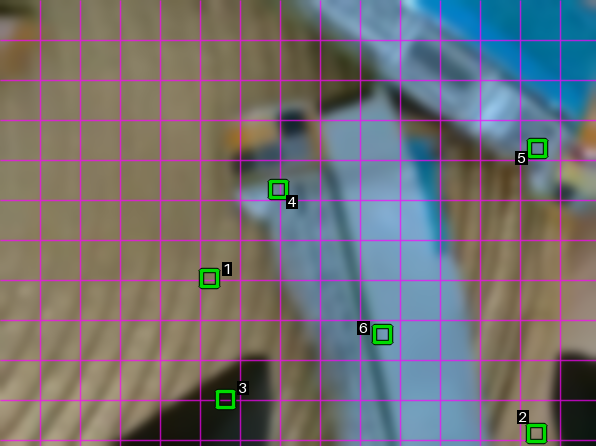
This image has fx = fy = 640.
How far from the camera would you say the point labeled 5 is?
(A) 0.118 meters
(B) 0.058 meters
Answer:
(A)
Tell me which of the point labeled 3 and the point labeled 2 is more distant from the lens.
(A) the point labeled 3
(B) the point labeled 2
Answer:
(B)
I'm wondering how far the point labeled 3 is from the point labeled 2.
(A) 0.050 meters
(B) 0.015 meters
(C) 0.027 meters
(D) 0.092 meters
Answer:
(D)
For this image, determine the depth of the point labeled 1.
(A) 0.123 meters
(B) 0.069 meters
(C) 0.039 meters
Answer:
(A)
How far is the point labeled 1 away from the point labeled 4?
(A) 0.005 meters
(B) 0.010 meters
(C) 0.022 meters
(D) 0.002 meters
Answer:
(C)
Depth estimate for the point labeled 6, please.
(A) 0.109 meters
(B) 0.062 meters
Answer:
(A)
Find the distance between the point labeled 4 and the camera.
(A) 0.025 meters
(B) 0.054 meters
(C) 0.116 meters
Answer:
(C)
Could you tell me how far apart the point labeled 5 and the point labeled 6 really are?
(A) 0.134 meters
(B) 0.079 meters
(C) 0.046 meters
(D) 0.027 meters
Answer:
(C)
